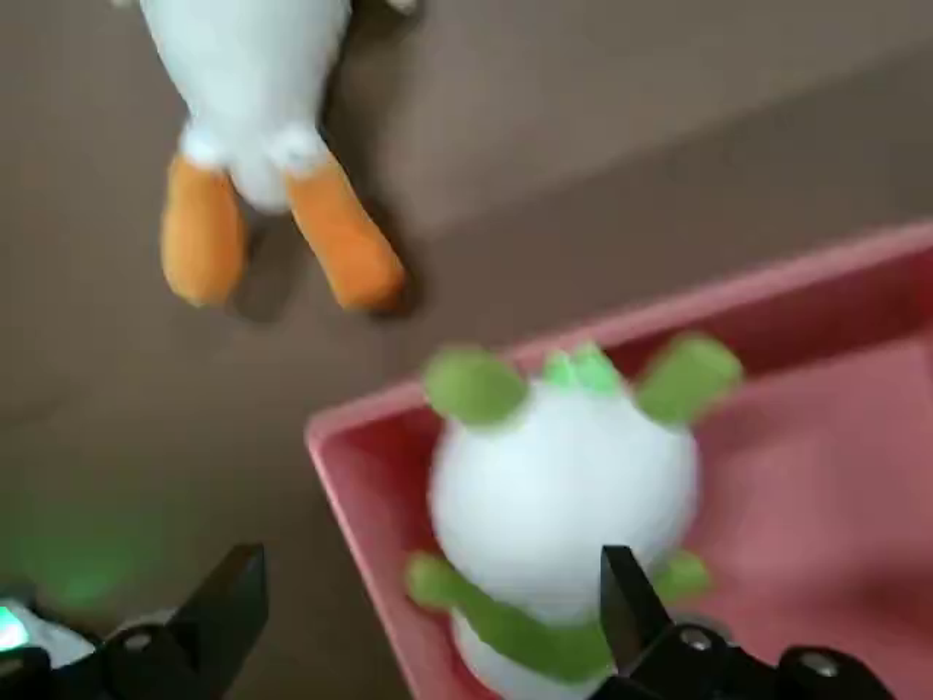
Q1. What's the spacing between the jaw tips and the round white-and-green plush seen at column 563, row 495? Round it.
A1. 7 cm.

